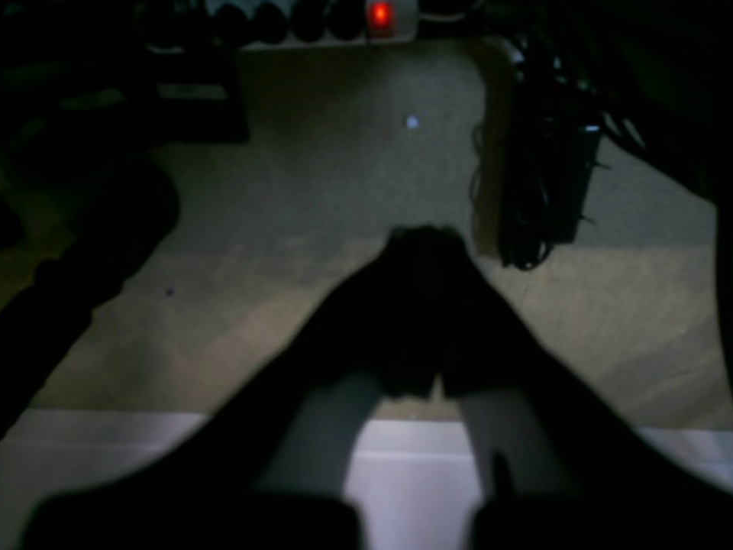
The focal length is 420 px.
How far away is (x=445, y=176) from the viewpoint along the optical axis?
0.686 m

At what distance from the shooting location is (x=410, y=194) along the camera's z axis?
0.716 metres

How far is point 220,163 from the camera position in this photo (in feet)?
2.433

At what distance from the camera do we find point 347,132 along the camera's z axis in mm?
671

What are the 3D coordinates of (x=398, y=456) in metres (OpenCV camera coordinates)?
(0.080, 0.445, 1.010)

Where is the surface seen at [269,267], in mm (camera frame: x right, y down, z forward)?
(-193, -15, 866)

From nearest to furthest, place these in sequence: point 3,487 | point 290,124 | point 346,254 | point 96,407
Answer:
point 290,124, point 346,254, point 3,487, point 96,407

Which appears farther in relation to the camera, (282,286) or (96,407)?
(96,407)

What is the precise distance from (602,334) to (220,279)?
0.842m

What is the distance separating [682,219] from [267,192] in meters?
0.755

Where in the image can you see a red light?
(379, 14)

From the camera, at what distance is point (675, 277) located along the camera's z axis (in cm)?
76.9

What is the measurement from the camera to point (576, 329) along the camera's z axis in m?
0.886

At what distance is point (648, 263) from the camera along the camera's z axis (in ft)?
2.498

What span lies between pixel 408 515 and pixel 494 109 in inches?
33.85

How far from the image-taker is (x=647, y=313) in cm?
83.1

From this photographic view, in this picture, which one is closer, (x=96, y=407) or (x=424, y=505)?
(x=424, y=505)

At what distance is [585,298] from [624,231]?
0.549 feet
